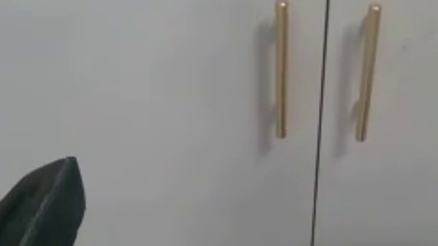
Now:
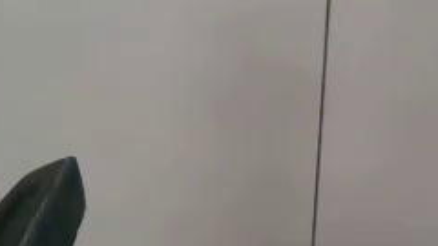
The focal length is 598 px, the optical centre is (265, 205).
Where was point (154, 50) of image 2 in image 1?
[175, 197]
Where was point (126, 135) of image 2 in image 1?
out of view
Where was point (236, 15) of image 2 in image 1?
[242, 176]
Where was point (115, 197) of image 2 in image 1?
out of view
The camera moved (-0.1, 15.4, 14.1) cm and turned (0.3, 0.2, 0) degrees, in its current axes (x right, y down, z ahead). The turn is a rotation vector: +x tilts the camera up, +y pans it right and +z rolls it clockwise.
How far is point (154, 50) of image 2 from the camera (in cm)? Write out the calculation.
Same point in image 1: (175, 197)
Lens distortion: small
With the camera's turn undone = (175, 197) rotated by (-0.3, -0.2, 0) degrees = (173, 200)
Parallax in y = 200 − 50 = 150 px
Pixels from centre = 200 − 205 = -5 px
Depth = (focal length × move down − pixels from centre × move ahead) / parallax = (598 × 15.4 − (-5) × 14.1) / 150 = (9209.2 − (-70.5)) / 150 = 9279.7 / 150 = 61.9 cm
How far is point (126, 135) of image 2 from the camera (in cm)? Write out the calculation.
Same point in image 1: out of view, so can't triangulate
Estimated depth ≈ 69.4 cm
